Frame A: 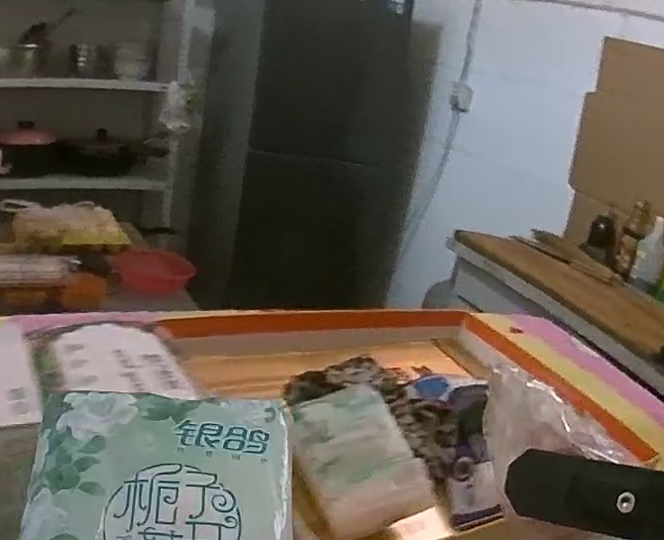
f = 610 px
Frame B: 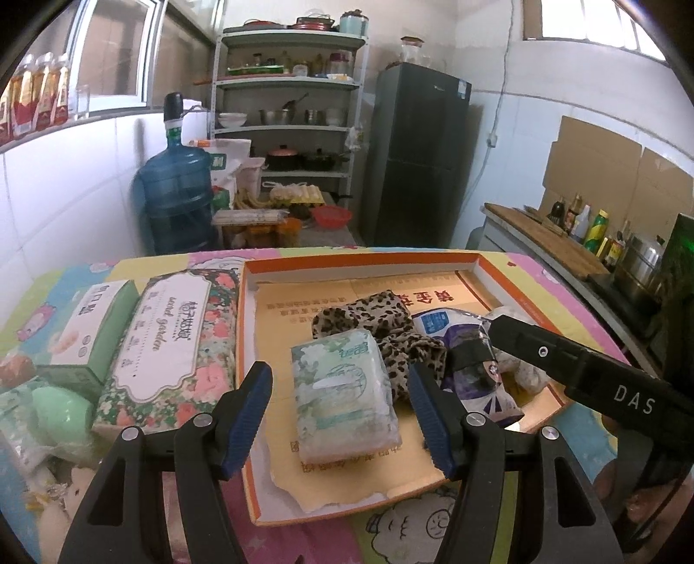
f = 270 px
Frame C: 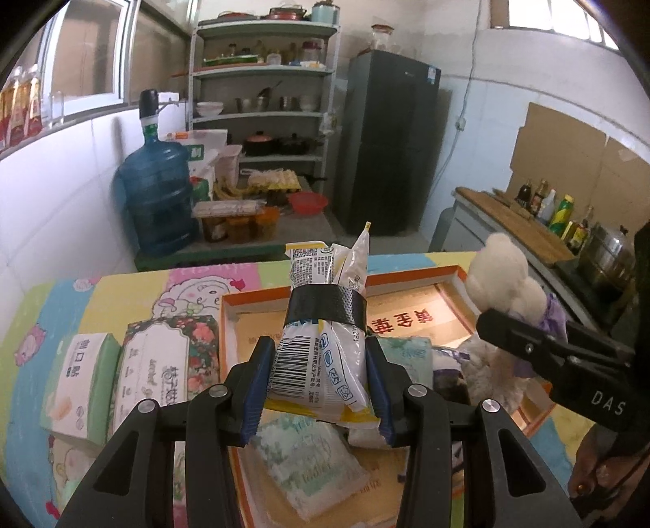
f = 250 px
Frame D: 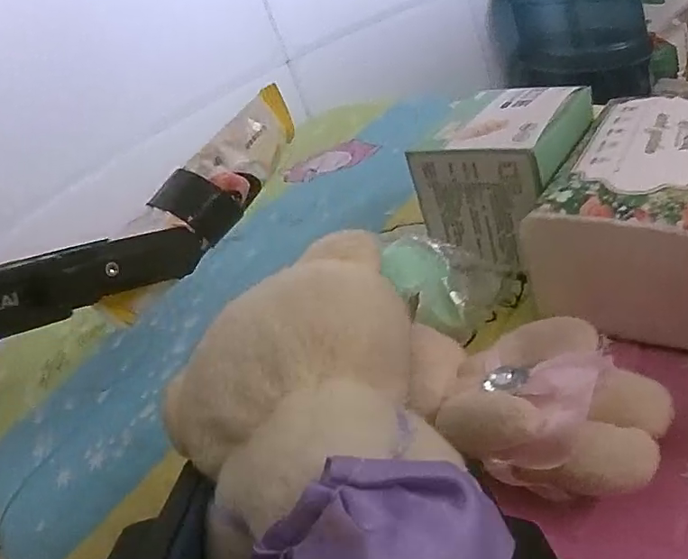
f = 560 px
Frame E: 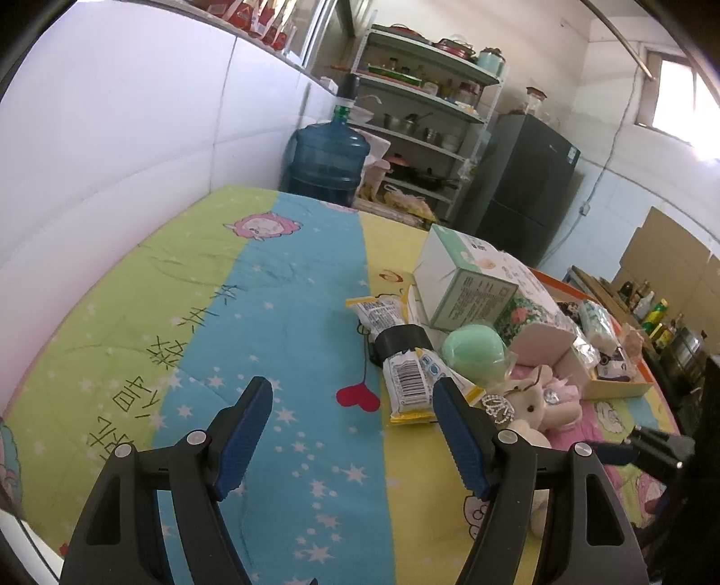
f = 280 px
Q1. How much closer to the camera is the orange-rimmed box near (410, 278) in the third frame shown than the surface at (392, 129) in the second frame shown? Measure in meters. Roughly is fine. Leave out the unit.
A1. 1.2

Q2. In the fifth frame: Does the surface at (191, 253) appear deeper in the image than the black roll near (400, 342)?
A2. yes

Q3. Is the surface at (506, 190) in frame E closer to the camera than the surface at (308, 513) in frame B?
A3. no

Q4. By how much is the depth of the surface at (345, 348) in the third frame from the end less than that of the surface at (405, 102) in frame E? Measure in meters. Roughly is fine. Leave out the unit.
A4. 1.6

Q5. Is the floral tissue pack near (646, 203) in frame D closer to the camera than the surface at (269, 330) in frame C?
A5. yes

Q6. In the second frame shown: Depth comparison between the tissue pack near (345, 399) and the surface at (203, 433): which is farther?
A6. tissue pack near (345, 399)

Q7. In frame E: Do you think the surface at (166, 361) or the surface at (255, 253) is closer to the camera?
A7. surface at (166, 361)

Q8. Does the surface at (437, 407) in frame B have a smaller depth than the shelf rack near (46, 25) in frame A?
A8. yes

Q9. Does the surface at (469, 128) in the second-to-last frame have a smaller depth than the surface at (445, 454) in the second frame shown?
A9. no

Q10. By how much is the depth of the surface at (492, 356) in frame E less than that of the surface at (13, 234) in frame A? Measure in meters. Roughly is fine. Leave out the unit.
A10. 1.1

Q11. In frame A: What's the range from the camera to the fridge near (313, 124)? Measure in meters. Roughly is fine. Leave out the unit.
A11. 2.1

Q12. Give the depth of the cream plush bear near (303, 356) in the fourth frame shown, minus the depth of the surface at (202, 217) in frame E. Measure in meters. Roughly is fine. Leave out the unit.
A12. -0.2

